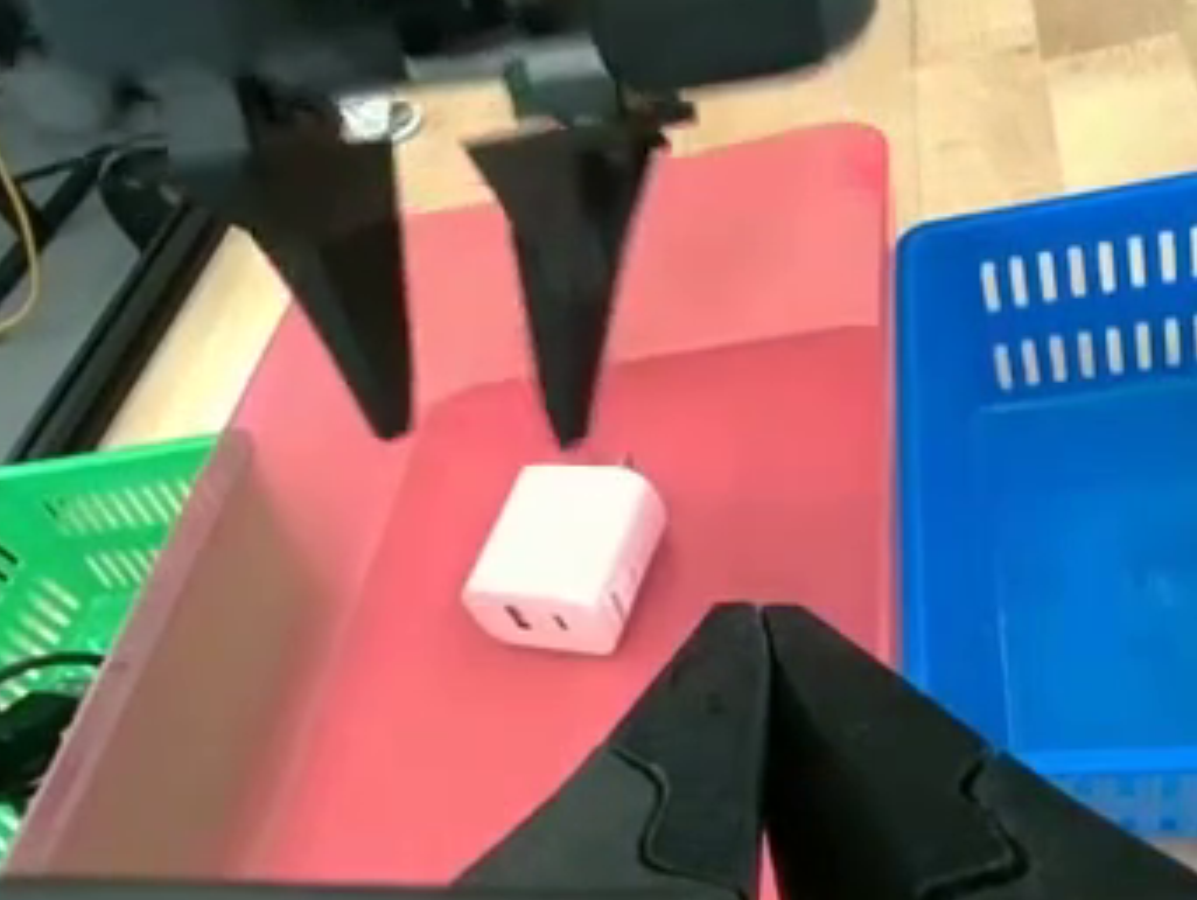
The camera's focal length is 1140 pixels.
Operator: Which horizontal direction must the red bin at (x=250, y=663) itself travel to be centred in the picture?
(A) right
(B) left
Robot: (A)
Operator: Which way, left or right, should the white plug-in charger be dragged across the image to reach the red bin at (x=250, y=663)?
(A) right
(B) left
Robot: (B)
Operator: Suppose the fingers open to 2.8cm. Is the white plug-in charger too wide to slip between them?
(A) No
(B) Yes
Robot: (B)
